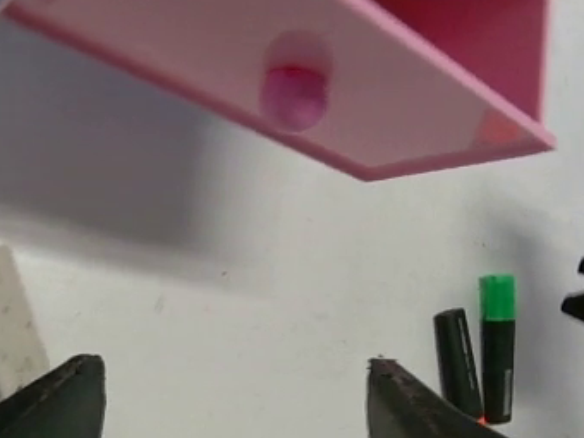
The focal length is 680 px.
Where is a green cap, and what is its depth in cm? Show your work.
Position in the image: (497, 289)
Edges: (498, 275), (498, 320)
Size in pixels = 320 - 275 = 45 px
Real size ~ 3.2 cm
Depth = focal length * real size / size in pixels = 680 * 3.2 / 45 = 48.4 cm
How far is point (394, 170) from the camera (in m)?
0.25
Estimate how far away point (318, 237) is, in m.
0.37
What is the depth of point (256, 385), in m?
0.34
